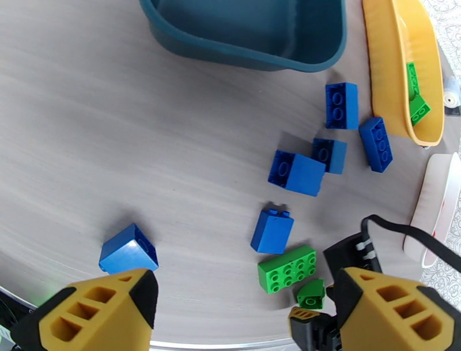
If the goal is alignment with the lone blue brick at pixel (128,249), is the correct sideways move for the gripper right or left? left
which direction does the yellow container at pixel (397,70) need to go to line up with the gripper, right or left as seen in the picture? left
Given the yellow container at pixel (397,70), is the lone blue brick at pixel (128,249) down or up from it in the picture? down
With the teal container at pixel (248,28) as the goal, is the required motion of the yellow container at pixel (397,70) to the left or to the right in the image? left
